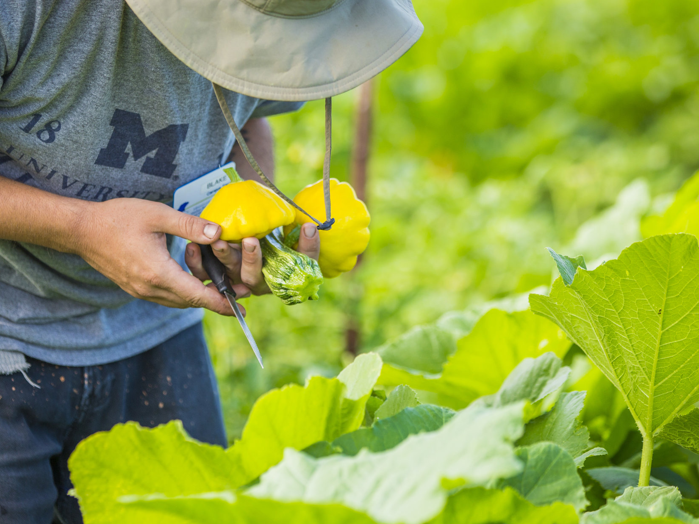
How far away does the hat chin cord sit from the point where this was shot?
A) 61 centimetres
B) 134 centimetres
C) 651 centimetres
D) 296 centimetres
B
the depth at the spot at (95, 117)?
A) 216 centimetres
B) 139 centimetres
B
How far from the camera would you say the wooden stake @ (359, 184) is?
A) 232 centimetres
B) 405 centimetres
A
the camera and the harvest knife less than 90 centimetres apart?
A) Yes
B) No
B
